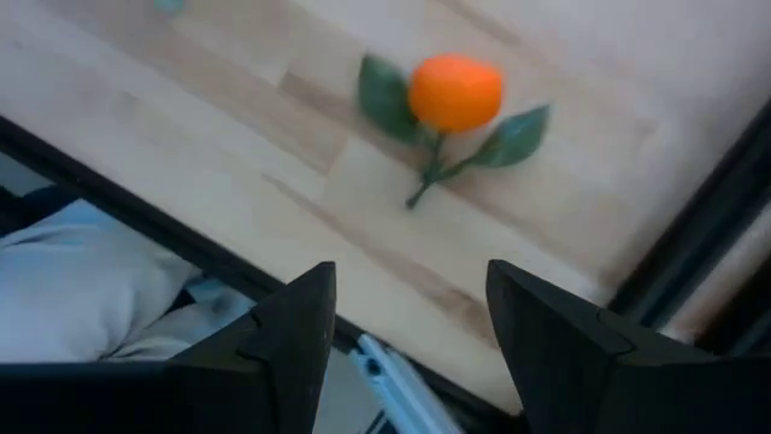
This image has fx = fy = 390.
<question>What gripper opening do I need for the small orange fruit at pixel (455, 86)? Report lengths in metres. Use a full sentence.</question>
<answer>The estimated width of the small orange fruit at pixel (455, 86) is 0.041 metres.</answer>
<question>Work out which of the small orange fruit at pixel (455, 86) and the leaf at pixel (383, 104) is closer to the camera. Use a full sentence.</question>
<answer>Of the small orange fruit at pixel (455, 86) and the leaf at pixel (383, 104), the lower depth value goes to the small orange fruit.</answer>
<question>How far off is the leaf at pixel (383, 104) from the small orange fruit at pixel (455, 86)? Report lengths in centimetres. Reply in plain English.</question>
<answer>Straight-line distance, the small orange fruit at pixel (455, 86) to the leaf at pixel (383, 104): 5.1 centimetres.</answer>
